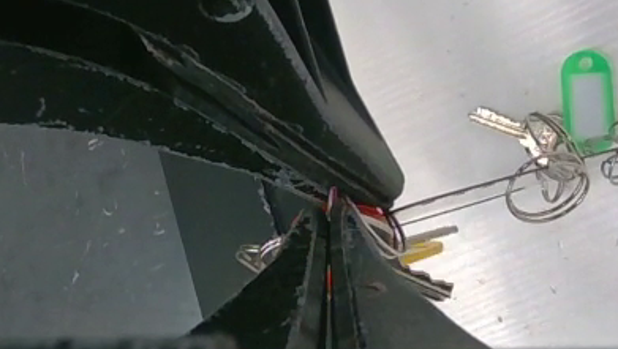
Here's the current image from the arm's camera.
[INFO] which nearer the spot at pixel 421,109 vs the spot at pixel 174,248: the spot at pixel 421,109
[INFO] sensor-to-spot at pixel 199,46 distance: 0.110m
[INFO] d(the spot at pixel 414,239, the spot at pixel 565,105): 0.097m
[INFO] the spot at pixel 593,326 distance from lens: 0.306m
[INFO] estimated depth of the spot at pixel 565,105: 0.314m
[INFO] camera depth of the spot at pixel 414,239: 0.341m
